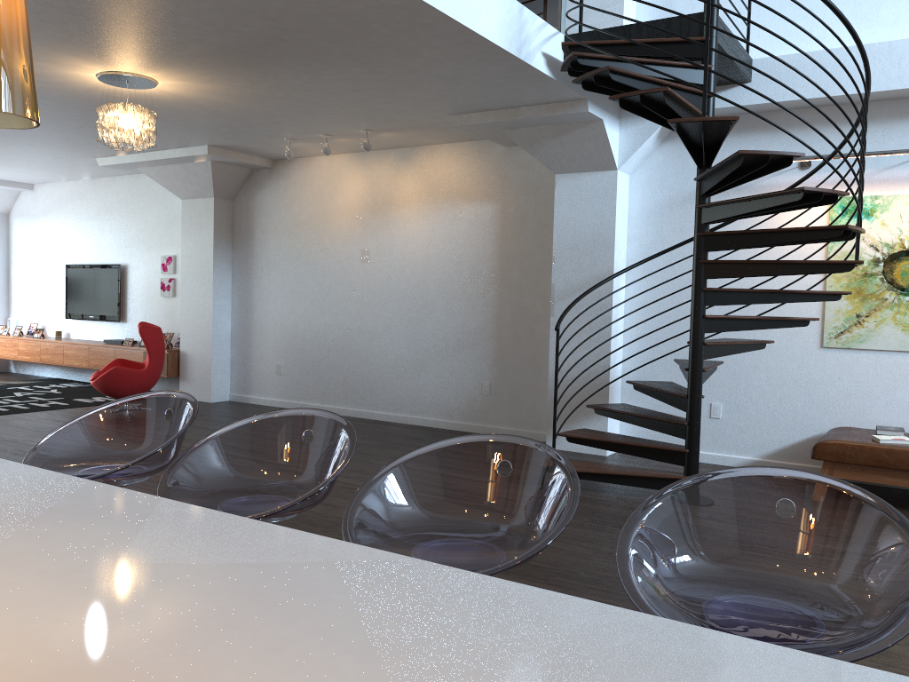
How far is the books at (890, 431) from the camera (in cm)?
589.5
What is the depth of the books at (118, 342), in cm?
1101.1
